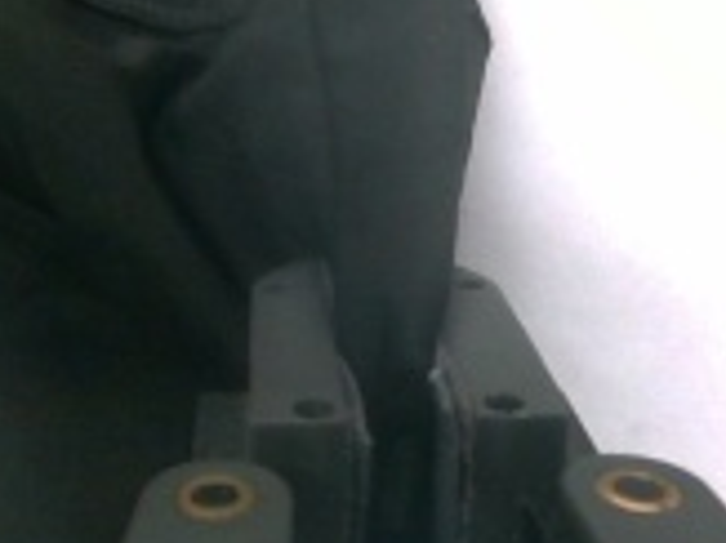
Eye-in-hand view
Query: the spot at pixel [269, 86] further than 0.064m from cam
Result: yes
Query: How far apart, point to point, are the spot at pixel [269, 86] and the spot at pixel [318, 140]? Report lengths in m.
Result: My estimate is 0.015m.
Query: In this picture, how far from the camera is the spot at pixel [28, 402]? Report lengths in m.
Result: Its depth is about 0.151m.
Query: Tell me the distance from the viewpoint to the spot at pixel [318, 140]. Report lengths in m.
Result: Looks like 0.135m.
